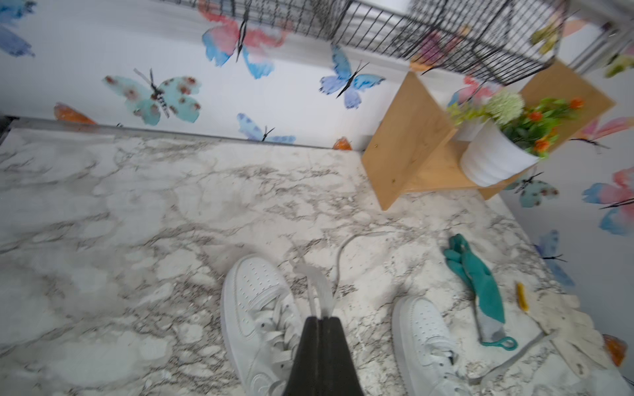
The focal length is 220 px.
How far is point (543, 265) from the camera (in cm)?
56.9
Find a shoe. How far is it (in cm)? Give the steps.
Location: (426, 348)
Edge pixels: (396, 359), (454, 341)
Apparent span = sqrt((454 - 396)**2 + (359 - 341)**2) = 61 px
Real span ~ 9.0 cm
Depth = focal length * real span / apparent span = 220 * 9.0 / 61 = 32.5 cm
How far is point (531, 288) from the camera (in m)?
0.52
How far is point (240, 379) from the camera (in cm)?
26.4
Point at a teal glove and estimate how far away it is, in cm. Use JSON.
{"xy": [465, 264], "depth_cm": 45.8}
